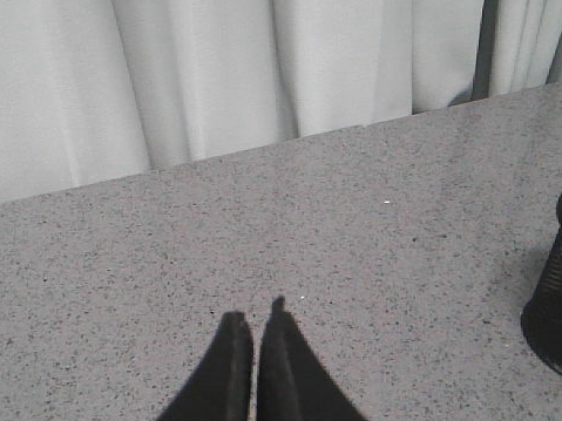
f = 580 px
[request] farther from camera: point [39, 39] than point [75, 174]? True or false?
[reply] false
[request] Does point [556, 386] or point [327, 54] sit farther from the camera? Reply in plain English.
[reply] Point [327, 54] is further away.
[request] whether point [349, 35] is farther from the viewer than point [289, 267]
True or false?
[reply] true
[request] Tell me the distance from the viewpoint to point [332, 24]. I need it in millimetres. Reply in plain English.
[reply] About 518 mm.
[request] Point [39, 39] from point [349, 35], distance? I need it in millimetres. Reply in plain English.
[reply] The distance is about 265 mm.
